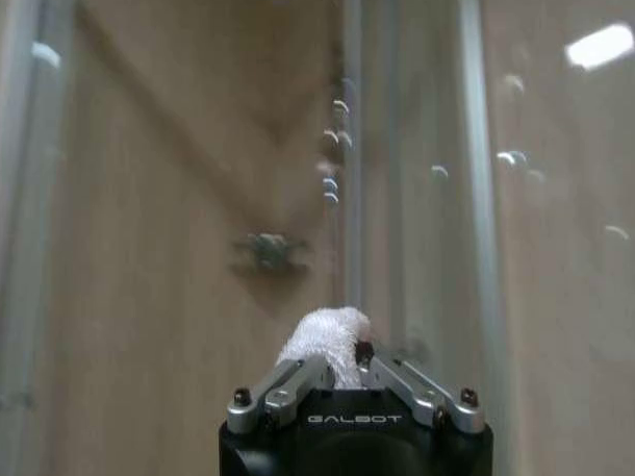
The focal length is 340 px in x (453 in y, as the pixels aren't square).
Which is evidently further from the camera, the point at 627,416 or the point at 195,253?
the point at 195,253

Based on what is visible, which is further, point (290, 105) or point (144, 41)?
point (290, 105)

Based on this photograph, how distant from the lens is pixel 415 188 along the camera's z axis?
961mm

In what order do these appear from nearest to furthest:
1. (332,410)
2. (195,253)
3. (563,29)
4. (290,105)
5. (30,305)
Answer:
(332,410)
(563,29)
(30,305)
(195,253)
(290,105)

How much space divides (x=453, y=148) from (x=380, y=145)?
10.12 inches

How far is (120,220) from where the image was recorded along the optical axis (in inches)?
41.47

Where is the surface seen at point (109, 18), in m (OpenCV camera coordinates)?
(-0.650, -0.517, 1.084)

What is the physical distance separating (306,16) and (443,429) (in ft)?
4.861

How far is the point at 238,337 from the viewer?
1272 mm

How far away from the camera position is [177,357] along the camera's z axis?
1121mm

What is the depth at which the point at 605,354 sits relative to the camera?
2.012ft

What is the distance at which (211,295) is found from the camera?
122.5cm

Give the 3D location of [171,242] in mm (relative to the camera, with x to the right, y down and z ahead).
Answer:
(-486, 9, 1148)

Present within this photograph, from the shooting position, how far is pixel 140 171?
3.626 ft

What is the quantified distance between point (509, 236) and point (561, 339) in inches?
7.16

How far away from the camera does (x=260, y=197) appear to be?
1407mm

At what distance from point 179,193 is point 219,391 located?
53.4 cm

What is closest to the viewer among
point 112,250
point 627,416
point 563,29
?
point 627,416

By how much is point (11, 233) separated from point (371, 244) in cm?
94.8

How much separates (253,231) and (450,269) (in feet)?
2.588

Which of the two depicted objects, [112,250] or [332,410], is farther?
[112,250]

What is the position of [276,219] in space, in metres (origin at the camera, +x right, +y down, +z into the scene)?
(-0.171, -0.061, 1.445)

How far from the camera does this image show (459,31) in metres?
0.875
